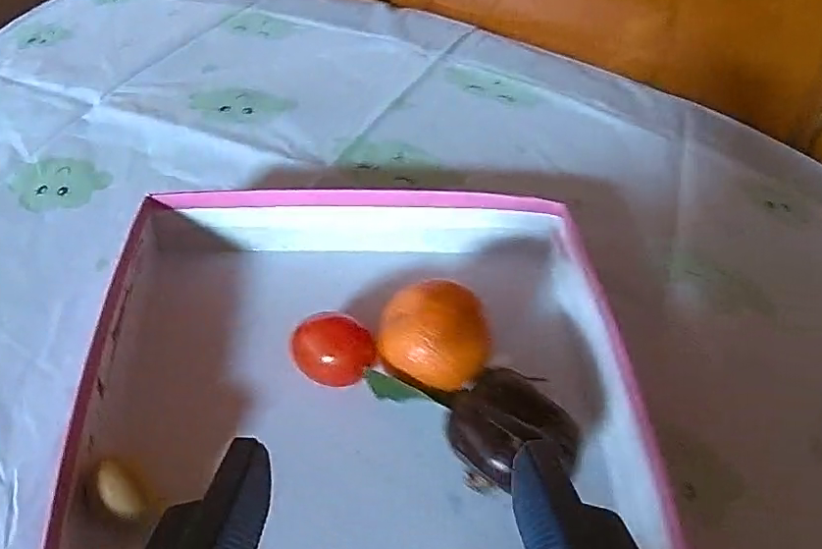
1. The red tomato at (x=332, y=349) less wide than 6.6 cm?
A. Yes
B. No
A
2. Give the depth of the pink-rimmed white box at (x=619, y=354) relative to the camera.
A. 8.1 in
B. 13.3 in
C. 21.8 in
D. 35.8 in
A
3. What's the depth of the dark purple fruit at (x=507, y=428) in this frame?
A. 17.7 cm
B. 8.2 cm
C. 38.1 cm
A
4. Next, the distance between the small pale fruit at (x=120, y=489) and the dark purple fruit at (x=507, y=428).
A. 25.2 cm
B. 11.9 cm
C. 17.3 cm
B
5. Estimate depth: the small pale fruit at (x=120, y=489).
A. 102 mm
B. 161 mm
B
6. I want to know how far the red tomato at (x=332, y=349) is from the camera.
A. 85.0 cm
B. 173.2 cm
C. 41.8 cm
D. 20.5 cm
D
